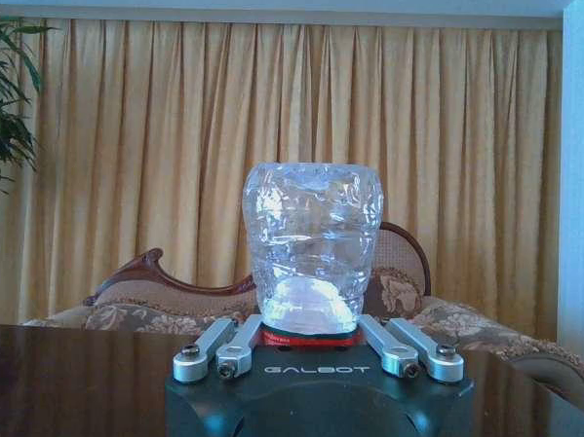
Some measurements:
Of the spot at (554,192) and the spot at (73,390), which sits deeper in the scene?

The spot at (554,192)

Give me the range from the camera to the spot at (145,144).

2.48 m

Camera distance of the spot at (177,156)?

2.48 m

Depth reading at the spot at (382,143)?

2.49 m

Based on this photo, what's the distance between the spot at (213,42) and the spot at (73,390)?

2.47 m

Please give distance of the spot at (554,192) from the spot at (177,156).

2.40 m

